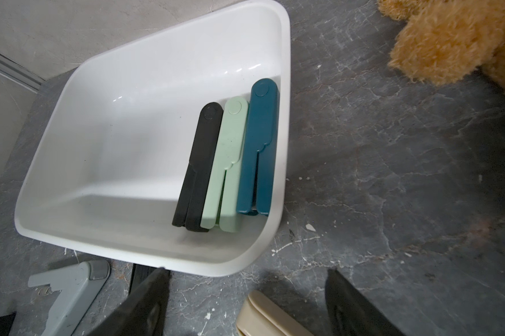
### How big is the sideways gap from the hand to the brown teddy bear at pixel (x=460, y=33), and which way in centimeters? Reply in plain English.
The left/right gap between the gripper fingers and the brown teddy bear at pixel (x=460, y=33) measures 13.5 cm to the right.

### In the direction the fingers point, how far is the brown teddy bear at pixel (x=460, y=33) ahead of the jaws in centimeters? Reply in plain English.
The approach-axis offset between the TCP and the brown teddy bear at pixel (x=460, y=33) is 8.5 cm.

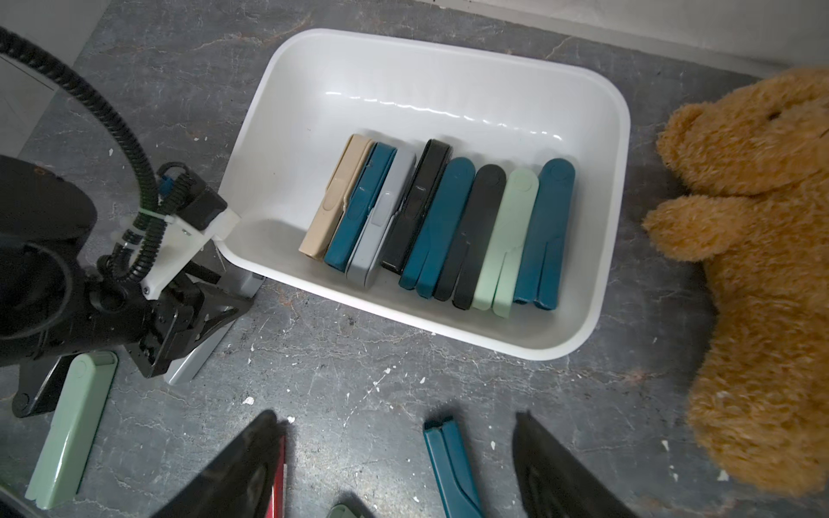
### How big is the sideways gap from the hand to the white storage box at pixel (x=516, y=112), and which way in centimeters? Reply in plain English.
The left/right gap between the gripper fingers and the white storage box at pixel (x=516, y=112) measures 12.1 cm to the right.

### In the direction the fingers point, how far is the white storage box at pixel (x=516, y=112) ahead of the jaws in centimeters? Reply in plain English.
The approach-axis offset between the TCP and the white storage box at pixel (x=516, y=112) is 27.8 cm.

